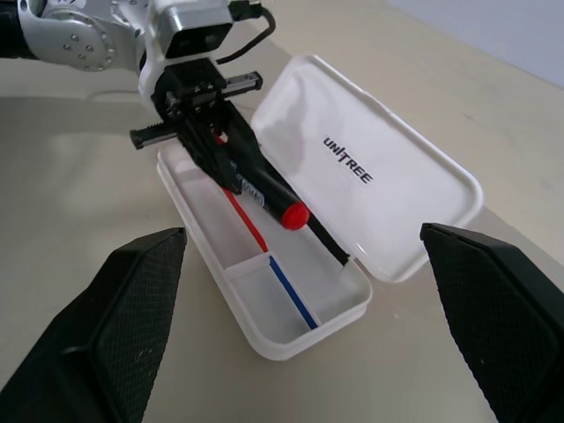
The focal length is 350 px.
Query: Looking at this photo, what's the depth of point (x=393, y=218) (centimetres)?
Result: 24.2 centimetres
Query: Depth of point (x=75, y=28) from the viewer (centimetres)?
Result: 25.1 centimetres
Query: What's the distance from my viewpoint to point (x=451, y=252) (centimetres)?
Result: 8.6 centimetres
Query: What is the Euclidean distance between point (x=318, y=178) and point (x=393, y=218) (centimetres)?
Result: 7.1 centimetres
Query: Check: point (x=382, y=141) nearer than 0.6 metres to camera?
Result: yes
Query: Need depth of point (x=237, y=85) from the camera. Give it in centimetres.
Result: 25.7 centimetres
